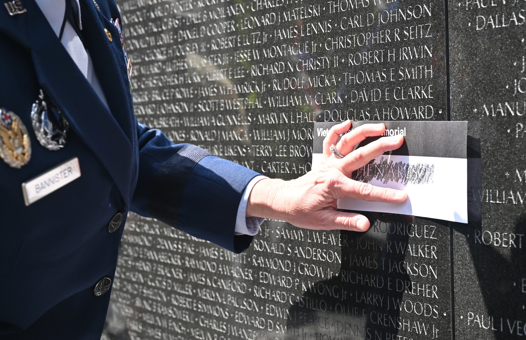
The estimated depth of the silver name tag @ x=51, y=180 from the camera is 49.1 centimetres.
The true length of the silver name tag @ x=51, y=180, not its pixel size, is 6.5 centimetres.
